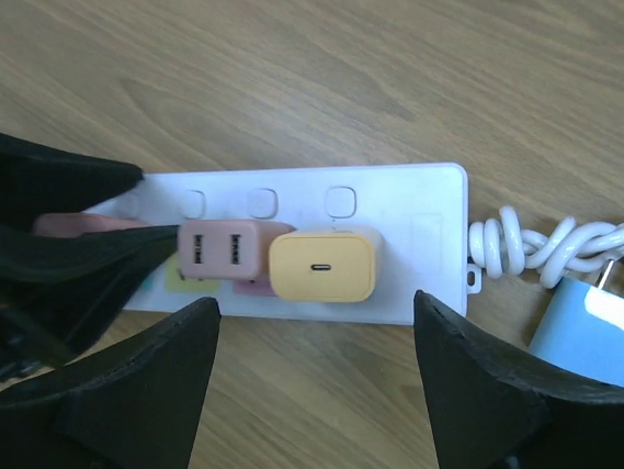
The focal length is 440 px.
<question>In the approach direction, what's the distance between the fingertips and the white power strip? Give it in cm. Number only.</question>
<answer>7.2</answer>
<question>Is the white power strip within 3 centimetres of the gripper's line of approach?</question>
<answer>No.</answer>
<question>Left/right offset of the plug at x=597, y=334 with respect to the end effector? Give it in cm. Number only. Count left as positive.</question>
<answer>-12.9</answer>
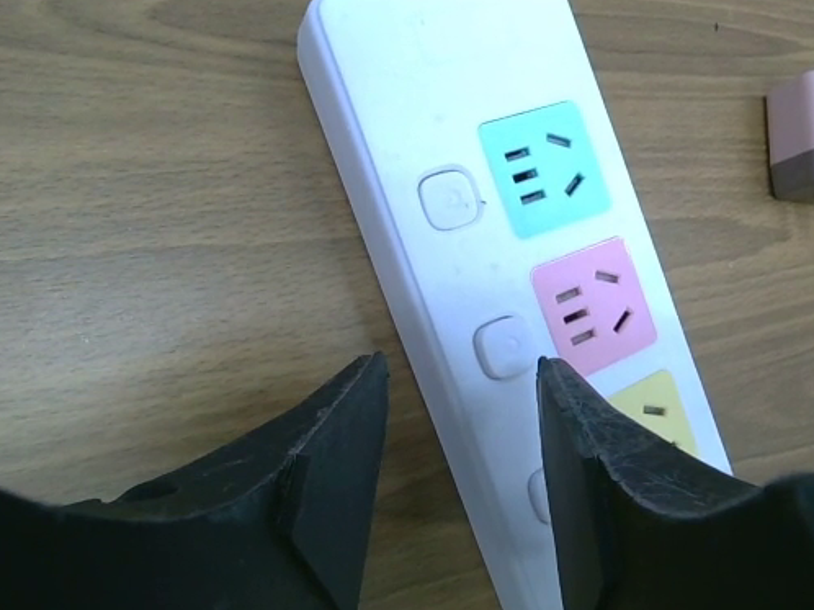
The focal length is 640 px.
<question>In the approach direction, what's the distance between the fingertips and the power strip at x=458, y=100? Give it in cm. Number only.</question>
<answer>6.8</answer>
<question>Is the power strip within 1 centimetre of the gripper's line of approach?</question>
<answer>No.</answer>
